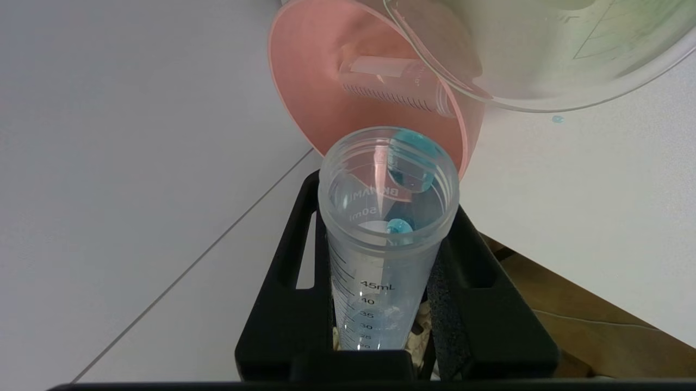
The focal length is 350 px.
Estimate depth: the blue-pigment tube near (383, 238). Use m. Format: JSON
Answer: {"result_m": 0.09}
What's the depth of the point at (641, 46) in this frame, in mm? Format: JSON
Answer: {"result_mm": 90}
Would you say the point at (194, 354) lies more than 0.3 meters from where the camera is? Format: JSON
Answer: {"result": true}
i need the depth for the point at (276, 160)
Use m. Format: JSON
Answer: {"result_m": 0.41}
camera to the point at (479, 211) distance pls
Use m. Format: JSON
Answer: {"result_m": 0.35}
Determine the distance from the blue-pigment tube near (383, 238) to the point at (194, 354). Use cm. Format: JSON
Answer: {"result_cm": 47}
